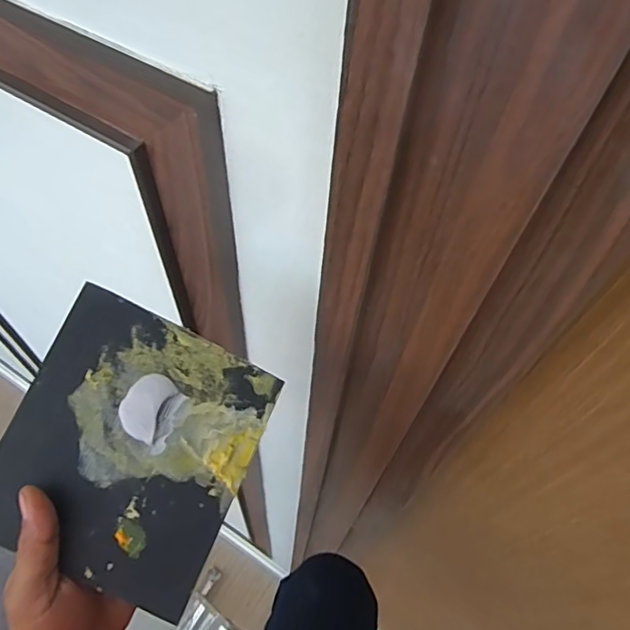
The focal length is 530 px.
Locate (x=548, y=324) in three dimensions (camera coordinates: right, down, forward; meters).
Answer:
(0.142, 0.006, 0.333)

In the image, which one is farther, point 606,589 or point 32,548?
point 606,589

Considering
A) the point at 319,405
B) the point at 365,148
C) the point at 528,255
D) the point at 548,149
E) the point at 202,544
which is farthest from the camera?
the point at 319,405

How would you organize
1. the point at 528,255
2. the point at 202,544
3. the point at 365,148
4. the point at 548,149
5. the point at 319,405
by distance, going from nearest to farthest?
the point at 548,149 → the point at 365,148 → the point at 528,255 → the point at 202,544 → the point at 319,405

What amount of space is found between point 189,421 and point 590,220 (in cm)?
26.2

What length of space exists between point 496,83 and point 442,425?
35.0cm

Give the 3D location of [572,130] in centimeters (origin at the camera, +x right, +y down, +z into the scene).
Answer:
(10.6, -7.6, 22.8)

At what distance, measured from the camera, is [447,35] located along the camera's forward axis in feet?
0.720

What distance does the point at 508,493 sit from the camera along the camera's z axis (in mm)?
628

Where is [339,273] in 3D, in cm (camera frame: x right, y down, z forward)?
(1.6, -2.8, 35.7)

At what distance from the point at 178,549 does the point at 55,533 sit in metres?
0.075

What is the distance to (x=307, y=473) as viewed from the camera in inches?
30.14

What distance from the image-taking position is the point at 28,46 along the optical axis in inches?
17.78

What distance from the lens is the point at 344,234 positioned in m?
0.325

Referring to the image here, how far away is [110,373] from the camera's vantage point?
0.351 m

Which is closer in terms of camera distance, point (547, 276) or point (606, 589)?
point (547, 276)

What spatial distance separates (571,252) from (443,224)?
0.220ft

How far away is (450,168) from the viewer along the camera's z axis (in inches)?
10.54

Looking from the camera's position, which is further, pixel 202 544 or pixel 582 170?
pixel 202 544

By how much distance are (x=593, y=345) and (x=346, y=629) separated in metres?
0.535

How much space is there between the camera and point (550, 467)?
0.551 metres

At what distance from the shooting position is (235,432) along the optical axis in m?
0.356

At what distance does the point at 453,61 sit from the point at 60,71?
364mm
